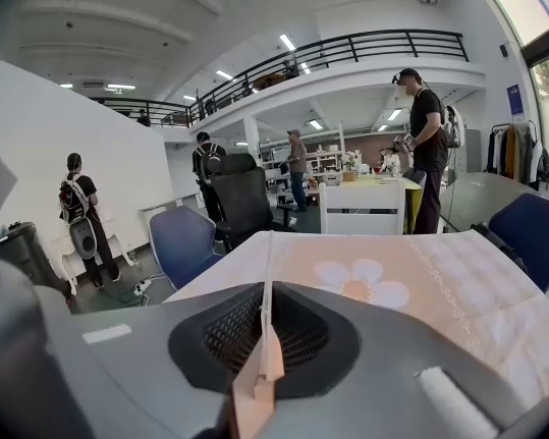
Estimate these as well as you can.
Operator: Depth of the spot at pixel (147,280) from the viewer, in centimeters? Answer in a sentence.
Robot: The distance from the camera to the spot at pixel (147,280) is 146.7 cm.
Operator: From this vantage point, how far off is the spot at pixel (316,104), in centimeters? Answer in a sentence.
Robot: The z-distance from the camera to the spot at pixel (316,104) is 306.8 cm.
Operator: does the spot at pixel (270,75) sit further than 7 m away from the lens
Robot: no
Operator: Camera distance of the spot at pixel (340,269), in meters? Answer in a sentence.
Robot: Along the camera's viewing axis, the spot at pixel (340,269) is 0.300 m out.
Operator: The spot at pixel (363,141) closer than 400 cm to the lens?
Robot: no
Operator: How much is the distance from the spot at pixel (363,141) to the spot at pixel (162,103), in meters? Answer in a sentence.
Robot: Going straight from the spot at pixel (363,141) to the spot at pixel (162,103) covers 7.440 m.
